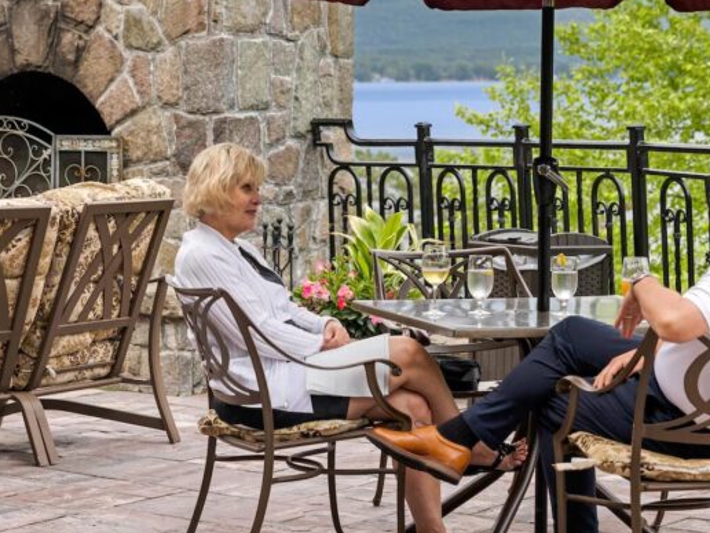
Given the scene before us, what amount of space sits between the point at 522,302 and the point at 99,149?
3744mm

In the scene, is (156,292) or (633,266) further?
(156,292)

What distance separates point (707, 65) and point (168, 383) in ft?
57.8

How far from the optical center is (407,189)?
9.28 metres

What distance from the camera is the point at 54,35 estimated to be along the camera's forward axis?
30.5 ft

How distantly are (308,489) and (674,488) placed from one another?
2.20 metres

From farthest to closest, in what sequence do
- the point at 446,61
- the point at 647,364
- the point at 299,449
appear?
the point at 446,61
the point at 299,449
the point at 647,364

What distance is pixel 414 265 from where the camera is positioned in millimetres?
6433

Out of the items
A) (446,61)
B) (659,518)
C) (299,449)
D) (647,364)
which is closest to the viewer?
(647,364)

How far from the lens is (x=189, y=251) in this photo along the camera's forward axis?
5357 mm

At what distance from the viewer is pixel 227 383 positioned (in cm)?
526

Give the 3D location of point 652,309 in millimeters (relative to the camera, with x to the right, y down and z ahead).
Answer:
(743, 107, 4380)

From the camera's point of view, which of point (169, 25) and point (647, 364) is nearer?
point (647, 364)

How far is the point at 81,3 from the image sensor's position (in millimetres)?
9156

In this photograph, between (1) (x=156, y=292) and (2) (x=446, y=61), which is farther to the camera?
(2) (x=446, y=61)

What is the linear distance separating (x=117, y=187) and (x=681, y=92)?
1920 cm

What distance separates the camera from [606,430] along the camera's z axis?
15.6 feet

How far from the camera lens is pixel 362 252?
868 centimetres

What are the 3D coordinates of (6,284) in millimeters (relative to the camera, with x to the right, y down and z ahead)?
(-1339, 68, 6811)

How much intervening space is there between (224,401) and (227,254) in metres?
0.45

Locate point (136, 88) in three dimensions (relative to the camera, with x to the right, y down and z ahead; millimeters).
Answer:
(-1110, -904, 8981)

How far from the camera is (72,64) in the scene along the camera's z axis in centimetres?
924

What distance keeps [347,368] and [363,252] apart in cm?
346
